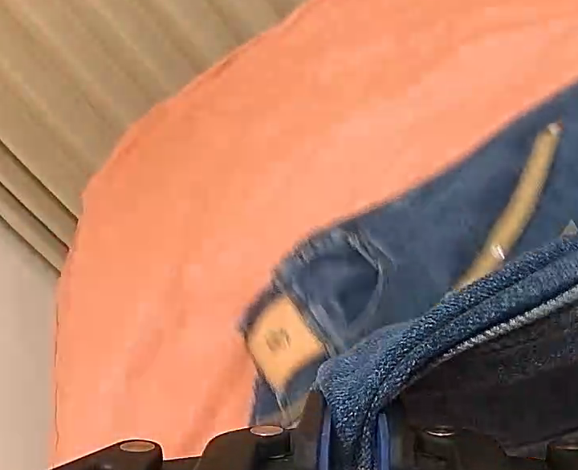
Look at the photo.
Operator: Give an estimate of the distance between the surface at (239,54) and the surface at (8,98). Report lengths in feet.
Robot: 2.7 ft
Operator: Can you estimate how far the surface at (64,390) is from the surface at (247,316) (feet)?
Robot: 0.6 ft
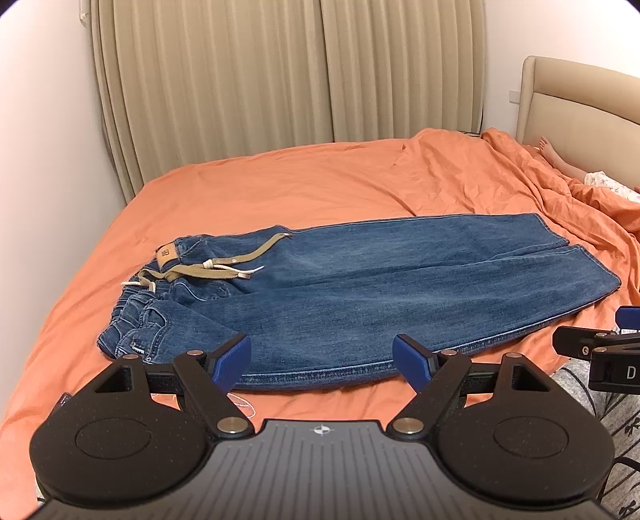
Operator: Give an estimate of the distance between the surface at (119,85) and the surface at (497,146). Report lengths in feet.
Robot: 6.4 ft
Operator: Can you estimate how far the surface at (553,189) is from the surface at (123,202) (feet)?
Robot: 6.9 ft
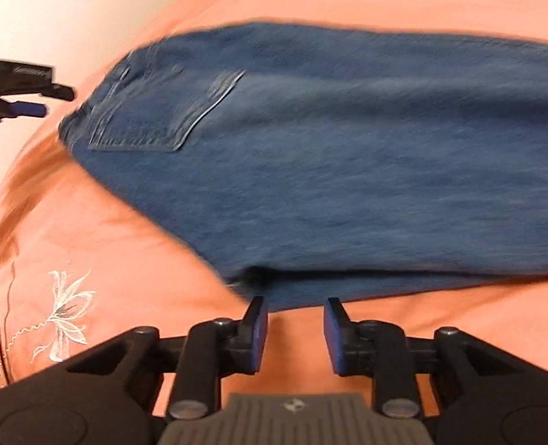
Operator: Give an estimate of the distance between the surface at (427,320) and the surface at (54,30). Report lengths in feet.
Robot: 4.0 ft
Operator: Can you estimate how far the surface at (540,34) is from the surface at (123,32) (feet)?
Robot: 4.1 ft
